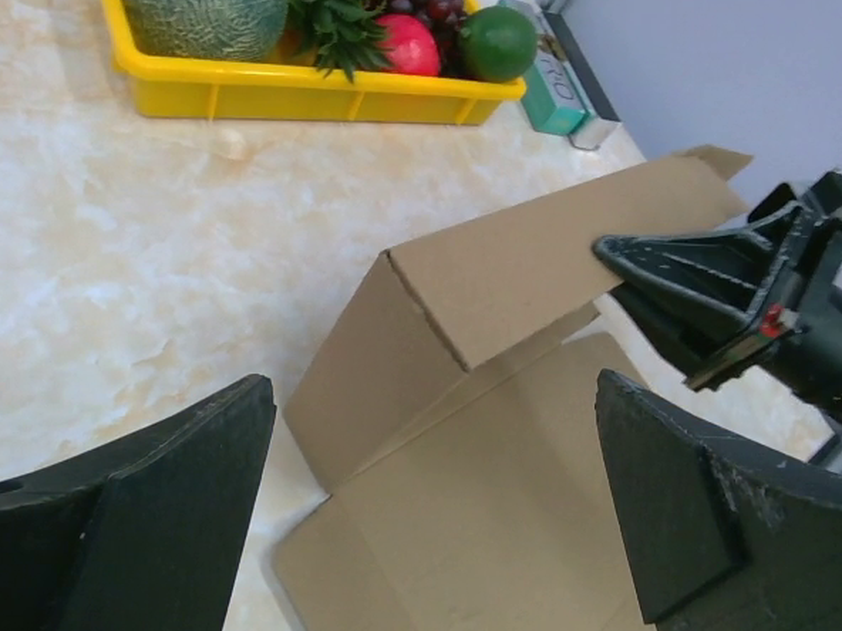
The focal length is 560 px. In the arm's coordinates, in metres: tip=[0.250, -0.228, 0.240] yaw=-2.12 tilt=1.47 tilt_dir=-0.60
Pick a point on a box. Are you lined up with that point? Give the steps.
Box: pixel (464, 537)
Where the gripper would land if lowered vertically: (261, 541)
Error right in the picture ≈ 0.134 m
Error up in the picture ≈ 0.014 m
Picture right, in the arm's axes = (cos(yaw), sin(yaw)) = (cos(-2.12), sin(-2.12)) = (-0.522, -0.853)
Picture up, in the arm's axes = (-sin(yaw), cos(yaw)) = (0.853, -0.522)
Move = error right · picture right + error up · picture up = 0.134 · (-0.522, -0.853) + 0.014 · (0.853, -0.522) = (-0.058, -0.122) m
Goal = tip + move = (0.250, -0.228) + (-0.058, -0.122) = (0.192, -0.350) m
Distance to move = √((-0.058)² + (-0.122)²) = 0.135 m
Lined up (within 0.02 m)? 0.135 ≥ 0.02, so no
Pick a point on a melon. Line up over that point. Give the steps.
Melon: pixel (216, 16)
Where the gripper would land if lowered vertically: (261, 541)
Error right in the picture ≈ -0.105 m
Error up in the picture ≈ 0.315 m
Picture right, in the arm's axes = (cos(yaw), sin(yaw)) = (cos(-2.12), sin(-2.12)) = (-0.522, -0.853)
Picture up, in the arm's axes = (-sin(yaw), cos(yaw)) = (0.853, -0.522)
Move = error right · picture right + error up · picture up = -0.105 · (-0.522, -0.853) + 0.315 · (0.853, -0.522) = (0.324, -0.075) m
Goal = tip + move = (0.250, -0.228) + (0.324, -0.075) = (0.574, -0.303) m
Distance to move = √(0.324² + (-0.075)²) = 0.333 m
Lined up before moving (within 0.02 m)? 0.333 ≥ 0.02, so no
